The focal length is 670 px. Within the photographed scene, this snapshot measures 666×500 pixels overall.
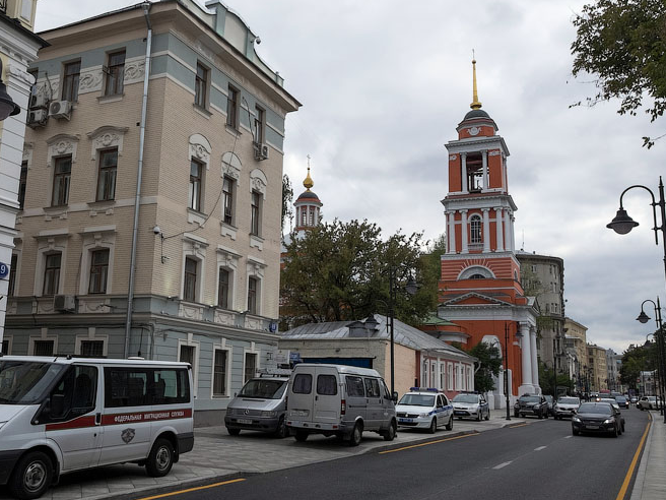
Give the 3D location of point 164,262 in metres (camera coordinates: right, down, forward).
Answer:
(-5.87, 0.44, 23.01)

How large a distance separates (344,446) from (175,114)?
1293cm

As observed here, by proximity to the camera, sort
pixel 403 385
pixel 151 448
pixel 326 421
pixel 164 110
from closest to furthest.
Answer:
pixel 151 448, pixel 326 421, pixel 164 110, pixel 403 385

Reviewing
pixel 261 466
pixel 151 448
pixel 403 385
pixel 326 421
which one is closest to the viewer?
pixel 151 448

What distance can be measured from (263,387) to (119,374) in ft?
36.0

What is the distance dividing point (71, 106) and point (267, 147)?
8393 mm

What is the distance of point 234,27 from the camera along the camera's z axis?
27.8m

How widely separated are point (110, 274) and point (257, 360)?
786cm

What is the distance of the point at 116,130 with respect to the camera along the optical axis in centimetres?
2418

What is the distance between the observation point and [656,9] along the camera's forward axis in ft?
40.6

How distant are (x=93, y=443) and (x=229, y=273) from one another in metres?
16.7

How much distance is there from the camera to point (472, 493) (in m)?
11.9

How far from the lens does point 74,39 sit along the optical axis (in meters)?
25.6

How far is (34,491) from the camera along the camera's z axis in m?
9.27

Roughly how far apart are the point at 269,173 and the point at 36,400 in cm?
2112

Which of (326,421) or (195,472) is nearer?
(195,472)

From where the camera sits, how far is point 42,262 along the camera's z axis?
2479 cm

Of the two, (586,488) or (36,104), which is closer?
(586,488)

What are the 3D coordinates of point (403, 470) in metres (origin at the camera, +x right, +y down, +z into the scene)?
(1.53, 4.85, 15.05)

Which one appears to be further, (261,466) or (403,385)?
(403,385)

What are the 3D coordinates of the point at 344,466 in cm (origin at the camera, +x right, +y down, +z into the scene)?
(24, 490, 1533)

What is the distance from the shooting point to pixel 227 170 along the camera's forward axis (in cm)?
2689

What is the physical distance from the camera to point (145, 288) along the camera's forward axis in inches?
886
